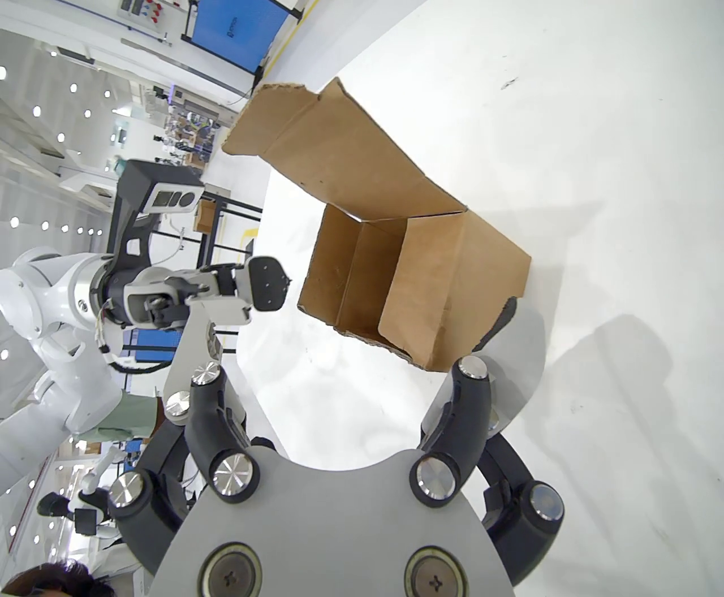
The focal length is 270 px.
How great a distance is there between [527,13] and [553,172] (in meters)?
0.138

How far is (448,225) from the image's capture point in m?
0.140

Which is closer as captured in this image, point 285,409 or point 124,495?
point 124,495

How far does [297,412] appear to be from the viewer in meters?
0.388

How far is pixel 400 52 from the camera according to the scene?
0.306 m

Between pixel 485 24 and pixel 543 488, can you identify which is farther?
pixel 485 24

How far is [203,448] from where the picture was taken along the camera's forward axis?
0.067 m

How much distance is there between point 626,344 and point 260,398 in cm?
52.4

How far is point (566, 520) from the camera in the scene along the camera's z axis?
12.9 cm

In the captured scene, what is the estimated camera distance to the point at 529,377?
2.97 inches

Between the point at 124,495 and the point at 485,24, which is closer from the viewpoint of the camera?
the point at 124,495

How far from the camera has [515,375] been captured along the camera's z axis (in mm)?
76

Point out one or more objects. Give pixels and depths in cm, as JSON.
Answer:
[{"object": "carton", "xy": [425, 271], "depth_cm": 14.8}]

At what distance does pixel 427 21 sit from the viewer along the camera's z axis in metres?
0.271

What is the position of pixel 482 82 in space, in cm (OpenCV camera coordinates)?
(10.9, -17.0, 21.0)

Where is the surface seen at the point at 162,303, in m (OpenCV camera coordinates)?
(-0.148, 0.011, 0.214)

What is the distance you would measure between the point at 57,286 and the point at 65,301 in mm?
18

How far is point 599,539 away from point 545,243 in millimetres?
158
